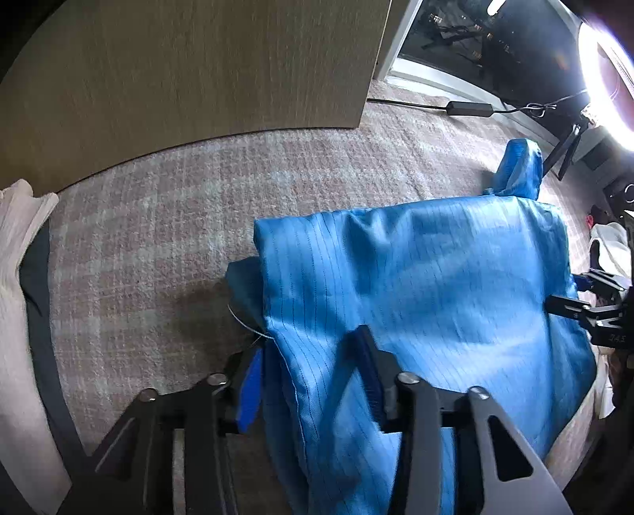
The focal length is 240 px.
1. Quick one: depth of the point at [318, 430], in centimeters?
Maybe 8.8 centimeters.
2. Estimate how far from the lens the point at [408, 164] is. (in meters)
Roughly 0.209 meters.
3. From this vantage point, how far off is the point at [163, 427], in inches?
The camera is 2.3 inches from the point at [163, 427].
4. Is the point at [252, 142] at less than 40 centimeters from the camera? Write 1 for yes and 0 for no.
1
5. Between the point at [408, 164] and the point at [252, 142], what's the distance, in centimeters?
Approximately 14.6 centimeters.
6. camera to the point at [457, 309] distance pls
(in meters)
Approximately 0.124 meters.
